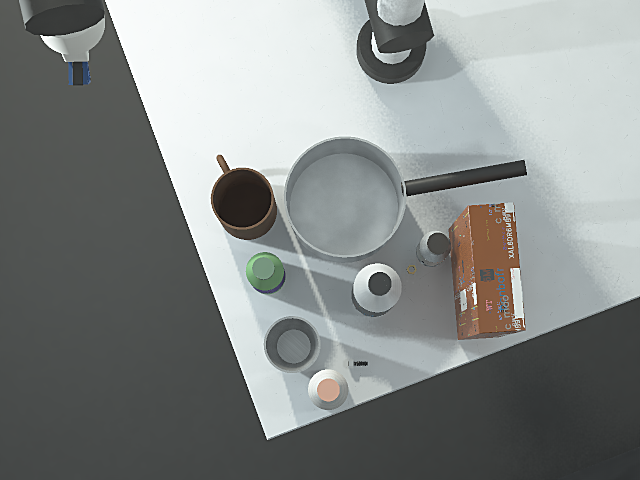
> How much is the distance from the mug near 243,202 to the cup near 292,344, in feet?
roughly 0.7 ft
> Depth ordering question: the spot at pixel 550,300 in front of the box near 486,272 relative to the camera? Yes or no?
no
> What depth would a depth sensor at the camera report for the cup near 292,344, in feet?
roughly 5.3 ft
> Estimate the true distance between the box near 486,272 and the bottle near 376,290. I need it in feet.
roughly 0.5 ft
